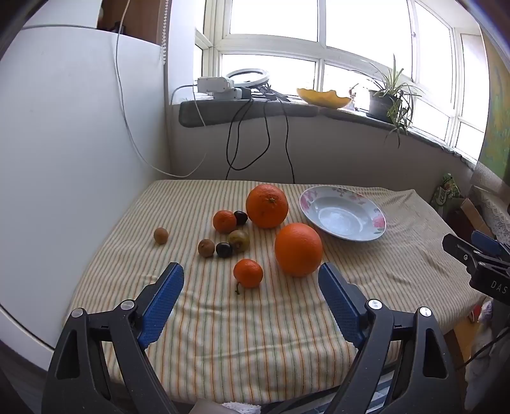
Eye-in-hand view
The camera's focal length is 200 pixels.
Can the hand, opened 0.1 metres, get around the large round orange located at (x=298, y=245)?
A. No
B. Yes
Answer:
B
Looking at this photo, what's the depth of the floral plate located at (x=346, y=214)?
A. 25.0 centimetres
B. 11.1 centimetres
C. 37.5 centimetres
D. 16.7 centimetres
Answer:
C
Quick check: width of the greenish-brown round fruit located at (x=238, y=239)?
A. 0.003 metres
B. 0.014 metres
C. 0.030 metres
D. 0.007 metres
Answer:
C
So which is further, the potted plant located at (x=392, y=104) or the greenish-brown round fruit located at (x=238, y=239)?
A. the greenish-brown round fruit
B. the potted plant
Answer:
B
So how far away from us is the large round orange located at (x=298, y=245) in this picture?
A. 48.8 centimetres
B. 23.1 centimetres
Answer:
B
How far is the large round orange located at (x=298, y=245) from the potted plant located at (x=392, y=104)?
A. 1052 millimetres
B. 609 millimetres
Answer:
B
